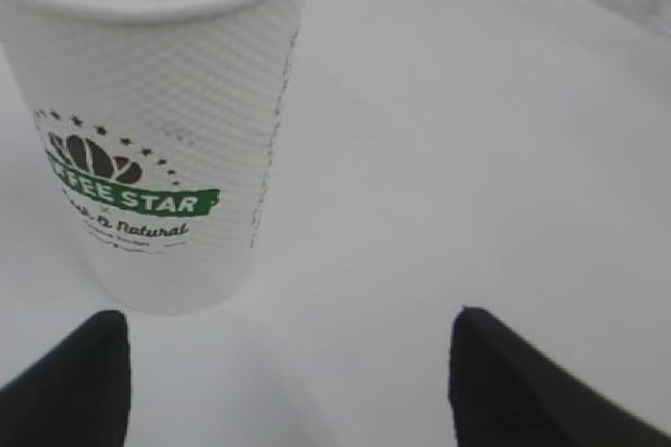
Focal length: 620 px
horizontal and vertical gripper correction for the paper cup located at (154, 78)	left 2.8 cm, then up 4.8 cm
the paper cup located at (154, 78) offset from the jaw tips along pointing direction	2.8 cm
